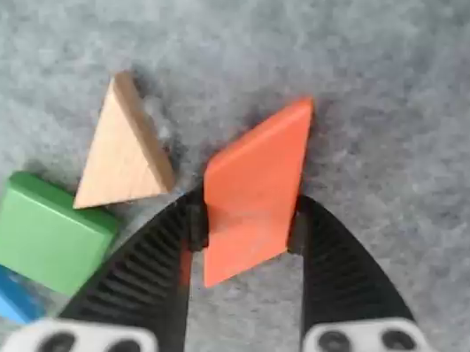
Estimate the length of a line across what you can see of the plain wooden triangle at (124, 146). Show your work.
True size ~ 2.1 cm
Opposite edges: (93, 137), (168, 159)
Size in the image = sqrt((168 - 93)**2 + (159 - 137)**2) = 78 px
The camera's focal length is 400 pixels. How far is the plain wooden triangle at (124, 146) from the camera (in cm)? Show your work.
Depth = focal length * true size / size in the image = 400 * 2.1 / 78 = 10.8 cm
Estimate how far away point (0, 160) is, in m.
0.130
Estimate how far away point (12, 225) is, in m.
0.131
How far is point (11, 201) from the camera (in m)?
0.126
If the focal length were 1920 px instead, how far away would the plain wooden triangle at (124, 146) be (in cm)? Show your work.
Depth = focal length * true size / size in the image = 1920 * 2.1 / 78 = 51.7 cm
